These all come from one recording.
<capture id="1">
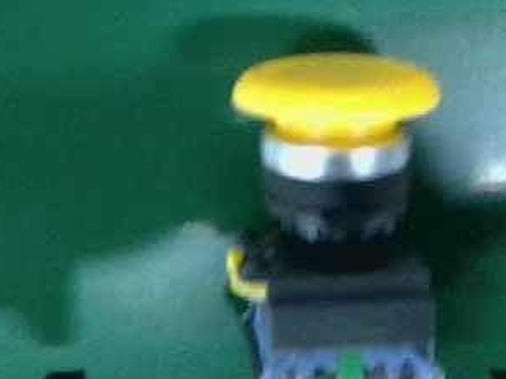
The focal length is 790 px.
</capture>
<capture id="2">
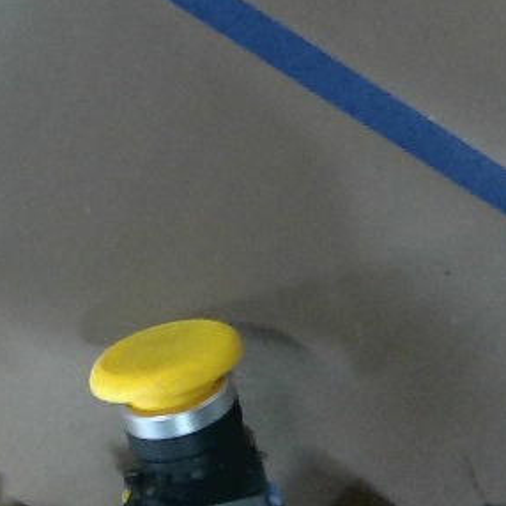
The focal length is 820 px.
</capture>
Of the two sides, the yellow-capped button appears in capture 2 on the left.
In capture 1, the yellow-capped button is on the right.
